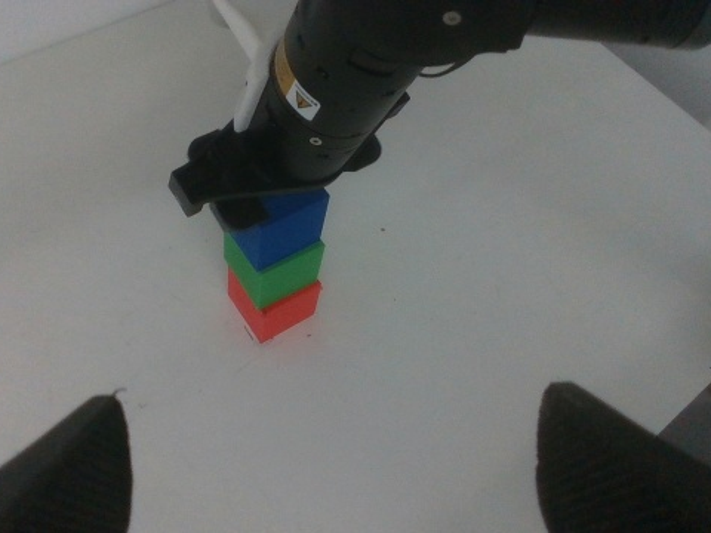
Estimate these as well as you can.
### Point 362,221 closer than 400 millimeters to the lens? Yes or no?
No.

### Report the depth value at point 403,373.
Somewhere near 511 millimeters.

### How far off is point 403,373 from point 194,31?
Straight line: 408 millimeters.

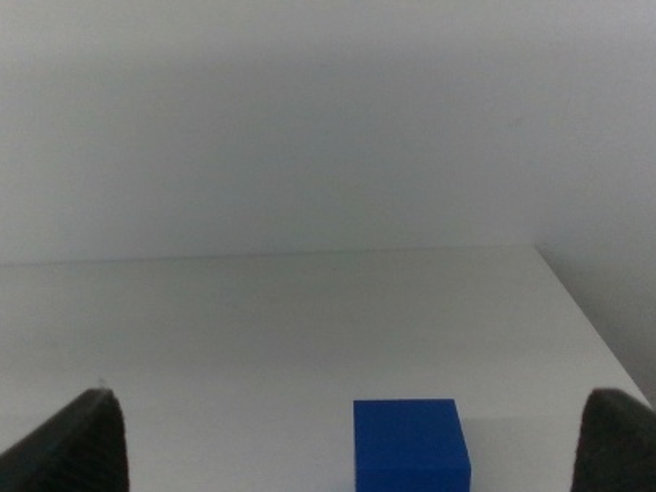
### Point 632,342 closer than 1000 millimeters to the lens? Yes or no?
Yes.

### Report the depth value at point 22,389.
Somewhere near 473 millimeters.

### How far off is point 414,370 from point 38,319?
Straight line: 291 millimeters.

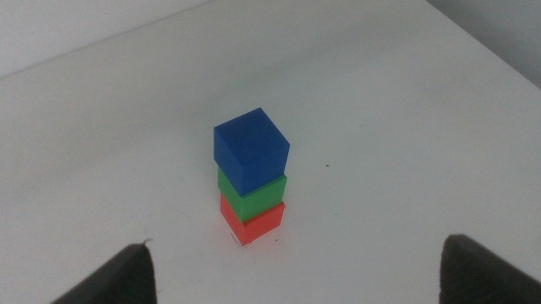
### Point 479,167 closer than 1200 millimeters to the lens? Yes or no?
Yes.

### Report the depth value at point 374,35.
Somewhere near 720 millimeters.

### How far off is point 414,30 from point 254,27?
Straight line: 249 millimeters.

